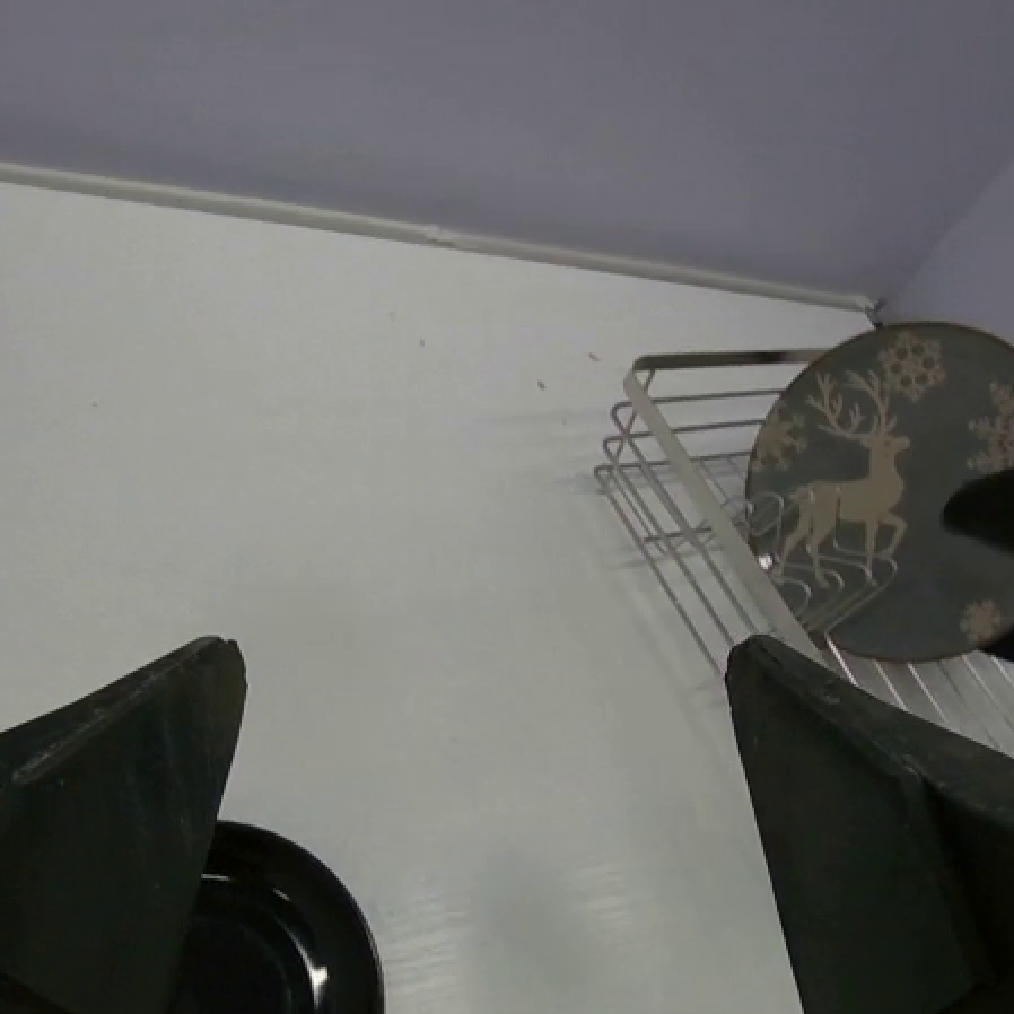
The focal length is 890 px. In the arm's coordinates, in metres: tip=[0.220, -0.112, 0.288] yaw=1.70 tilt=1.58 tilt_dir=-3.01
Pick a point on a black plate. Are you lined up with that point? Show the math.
Black plate: pixel (281, 983)
Where the gripper would land, going straight down: (260, 1012)
Gap right in the image ≈ 0.007 m
Gap up in the image ≈ 0.011 m
Image right, in the arm's axes = (cos(yaw), sin(yaw)) = (cos(1.70), sin(1.70)) = (-0.129, 0.992)
Image up, in the arm's axes = (-sin(yaw), cos(yaw)) = (-0.992, -0.129)
Move = gap right · image right + gap up · image up = 0.007 · (-0.129, 0.992) + 0.011 · (-0.992, -0.129) = (-0.012, 0.006) m
Target = tip + move = (0.220, -0.112) + (-0.012, 0.006) = (0.208, -0.106) m
Distance to move = √((-0.012)² + 0.006²) = 0.013 m
Lined up (within 0.02 m)? 0.013 < 0.02, so yes
